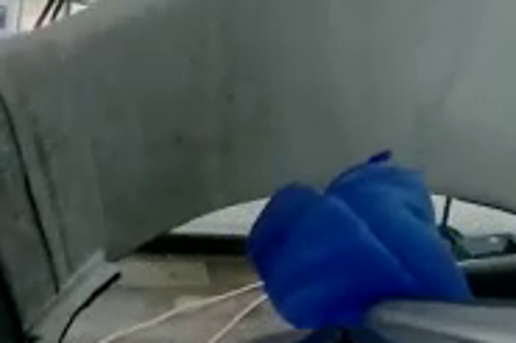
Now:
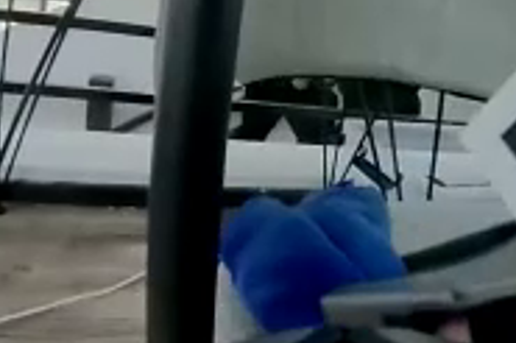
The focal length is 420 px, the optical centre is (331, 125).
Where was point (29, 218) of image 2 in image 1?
hidden
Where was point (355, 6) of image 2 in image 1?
[326, 106]
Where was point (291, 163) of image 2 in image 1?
hidden
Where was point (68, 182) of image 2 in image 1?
hidden
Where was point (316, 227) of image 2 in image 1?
moved
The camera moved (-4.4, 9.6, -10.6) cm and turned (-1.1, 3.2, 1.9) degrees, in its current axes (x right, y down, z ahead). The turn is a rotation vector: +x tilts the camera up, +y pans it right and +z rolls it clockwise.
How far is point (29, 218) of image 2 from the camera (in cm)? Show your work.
In image 1: hidden, so can't triangulate
Depth by eye ≈ 83.6 cm
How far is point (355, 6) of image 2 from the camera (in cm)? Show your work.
In image 1: (326, 106)
Lens distortion: small
Without the rotation = (326, 106) rotated by (1.1, -3.2, -1.9) degrees = (302, 98)
Parallax in y = 98 − 6 = 92 px
Pixels from centre = 98 − 125 = -27 px
Depth = (focal length × move down − pixels from centre × move ahead) / parallax = (420 × 9.6 − (-27) × (-10.6)) / 92 = (4032 − 286.2) / 92 = 3745.8 / 92 = 40.7 cm
